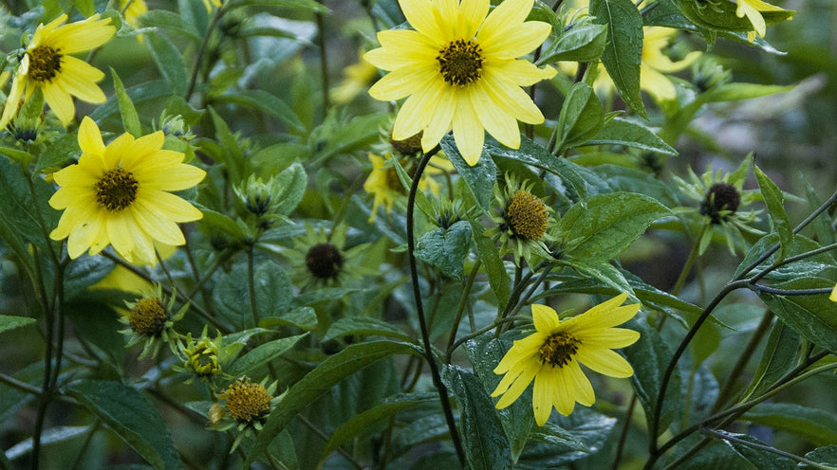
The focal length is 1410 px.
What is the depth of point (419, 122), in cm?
53.1
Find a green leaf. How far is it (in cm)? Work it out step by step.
Location: (321, 385)
Edge pixels: (243, 462), (388, 340)
Size in pixels = √((388 - 243)² + (462 - 340)²) = 189 px
Real size ≈ 7.5 cm
Distance = focal length × real size / size in pixels = 1410 × 7.5 / 189 = 56.0 cm
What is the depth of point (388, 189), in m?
0.692
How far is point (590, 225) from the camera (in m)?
0.553
